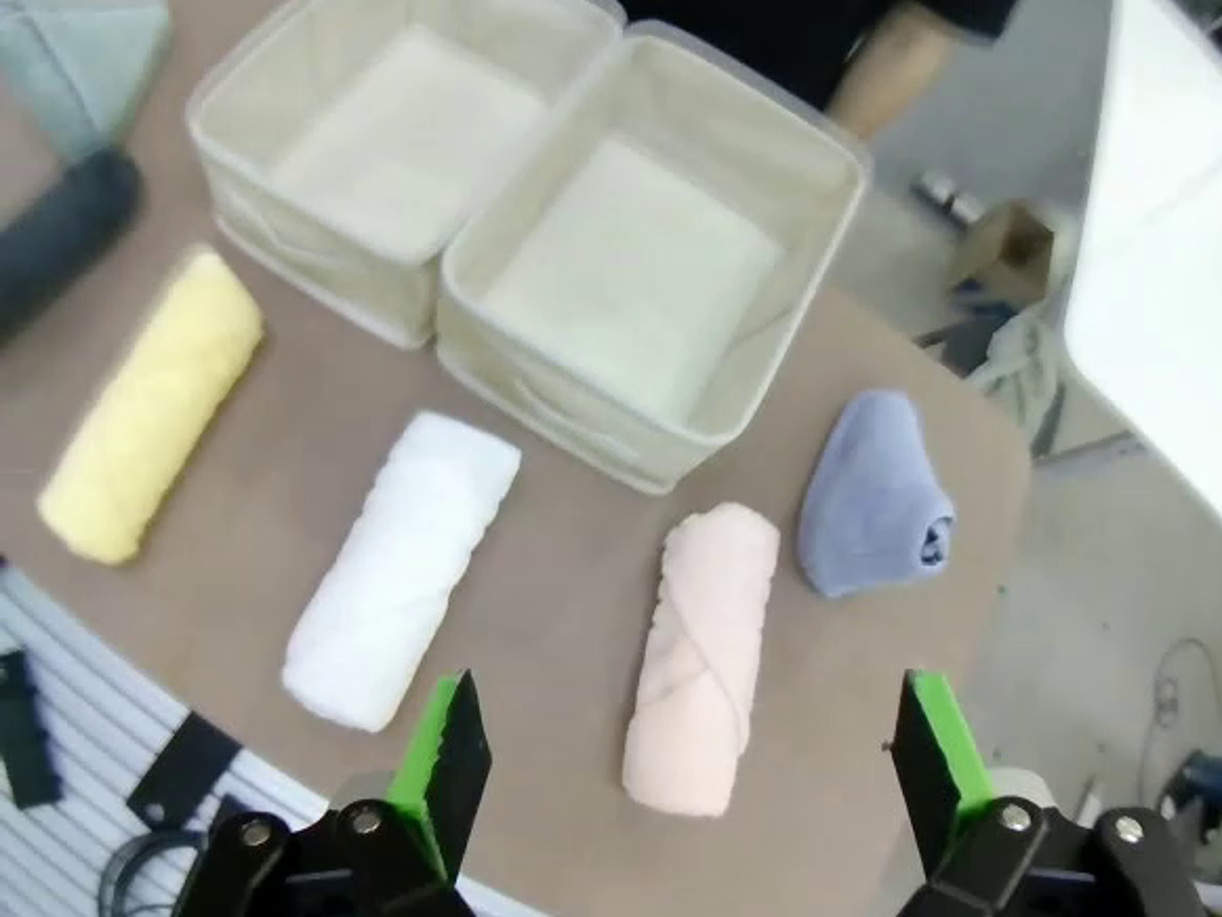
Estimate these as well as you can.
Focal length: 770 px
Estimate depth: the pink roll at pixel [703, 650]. It's 20.7 inches away.
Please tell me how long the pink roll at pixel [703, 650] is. I'd guess 9.0 inches.
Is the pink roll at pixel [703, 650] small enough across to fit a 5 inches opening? yes
